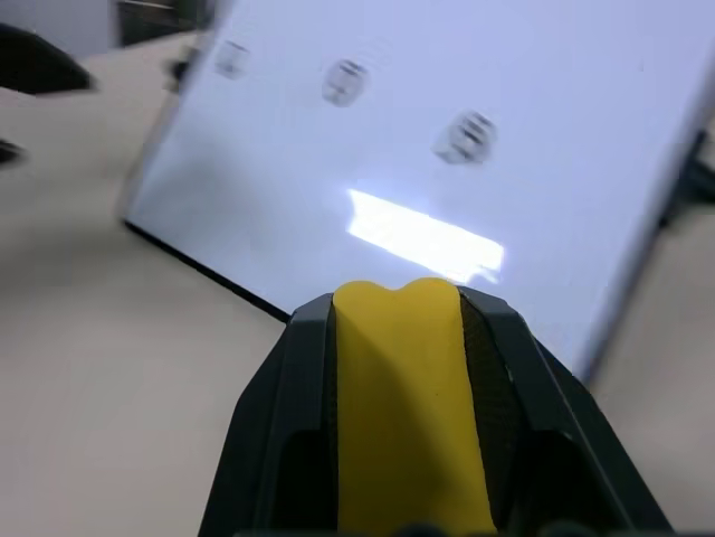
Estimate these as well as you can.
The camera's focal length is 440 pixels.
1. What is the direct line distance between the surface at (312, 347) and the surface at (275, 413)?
Approximately 0.6 in.
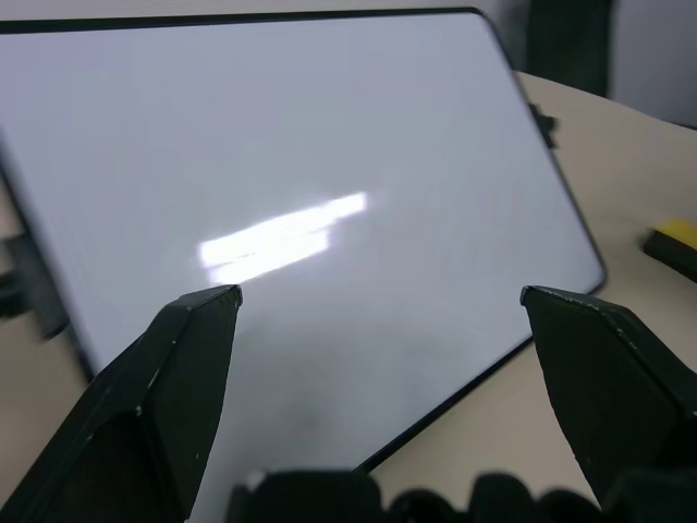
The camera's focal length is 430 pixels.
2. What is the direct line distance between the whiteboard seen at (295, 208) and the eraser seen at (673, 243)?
Approximately 11.4 in.
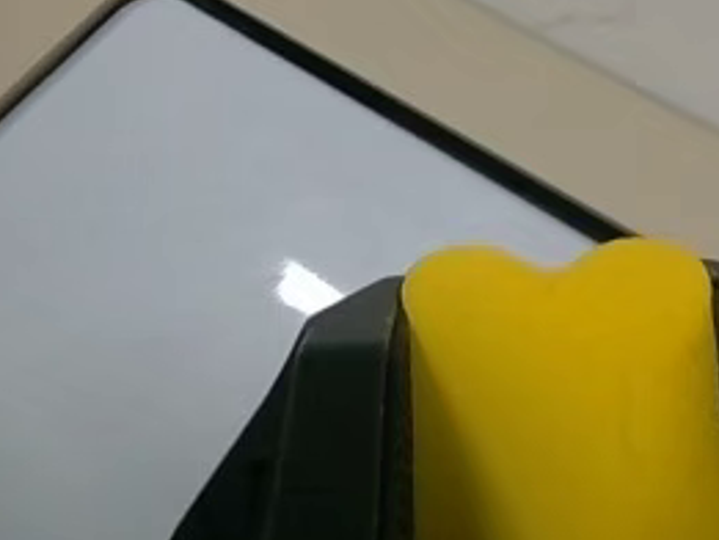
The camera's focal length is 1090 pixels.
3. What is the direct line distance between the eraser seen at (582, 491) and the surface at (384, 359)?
Approximately 0.8 in.
